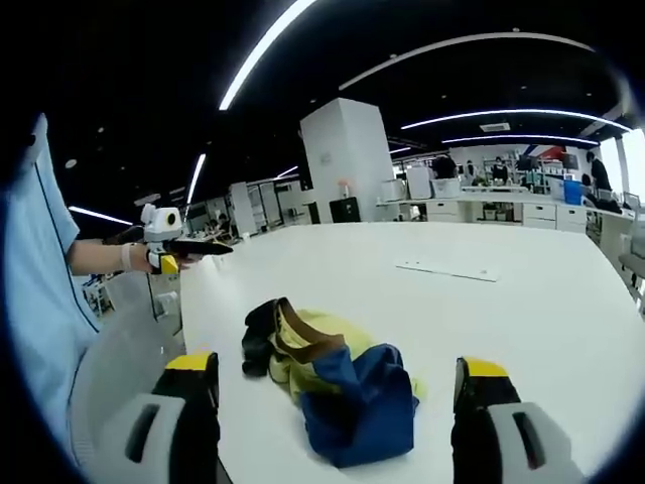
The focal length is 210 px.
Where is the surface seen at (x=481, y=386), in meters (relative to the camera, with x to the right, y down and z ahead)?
(0.062, 0.054, 0.061)

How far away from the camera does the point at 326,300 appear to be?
0.478 m

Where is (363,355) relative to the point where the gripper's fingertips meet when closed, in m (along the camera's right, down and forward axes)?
(0.018, 0.044, 0.070)

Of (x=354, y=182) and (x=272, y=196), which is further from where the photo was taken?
(x=272, y=196)

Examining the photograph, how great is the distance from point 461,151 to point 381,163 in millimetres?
3947

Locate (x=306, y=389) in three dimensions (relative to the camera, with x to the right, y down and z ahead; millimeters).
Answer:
(-32, 158, 218)

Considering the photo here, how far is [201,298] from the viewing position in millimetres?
642

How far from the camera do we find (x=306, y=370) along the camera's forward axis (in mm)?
224

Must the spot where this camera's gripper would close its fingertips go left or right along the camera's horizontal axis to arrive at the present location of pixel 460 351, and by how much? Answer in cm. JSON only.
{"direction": "right", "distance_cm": 16.6}

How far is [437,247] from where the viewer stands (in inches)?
25.93

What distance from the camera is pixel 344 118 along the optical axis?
263.1cm

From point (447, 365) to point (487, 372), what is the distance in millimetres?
199

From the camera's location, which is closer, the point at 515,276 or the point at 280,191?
the point at 515,276

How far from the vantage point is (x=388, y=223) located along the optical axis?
3.912ft

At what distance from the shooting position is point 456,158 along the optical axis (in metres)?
5.148

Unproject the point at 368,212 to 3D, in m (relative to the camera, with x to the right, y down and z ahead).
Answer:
(0.491, -0.649, 2.963)

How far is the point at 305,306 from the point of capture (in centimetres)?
47.5

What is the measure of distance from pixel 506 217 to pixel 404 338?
187.44 inches

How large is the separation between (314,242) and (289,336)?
2.814ft

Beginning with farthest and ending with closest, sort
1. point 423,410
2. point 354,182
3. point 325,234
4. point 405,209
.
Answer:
point 405,209 → point 354,182 → point 325,234 → point 423,410

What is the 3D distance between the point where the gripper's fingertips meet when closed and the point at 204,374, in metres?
0.089

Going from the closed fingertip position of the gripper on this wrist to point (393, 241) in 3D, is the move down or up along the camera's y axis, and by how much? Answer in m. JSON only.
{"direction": "up", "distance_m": 0.120}

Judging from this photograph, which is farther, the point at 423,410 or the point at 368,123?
the point at 368,123

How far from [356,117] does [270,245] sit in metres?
2.664

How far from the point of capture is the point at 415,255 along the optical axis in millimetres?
630

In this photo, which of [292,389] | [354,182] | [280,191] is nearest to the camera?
[292,389]

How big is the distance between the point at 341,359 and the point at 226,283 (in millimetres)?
692
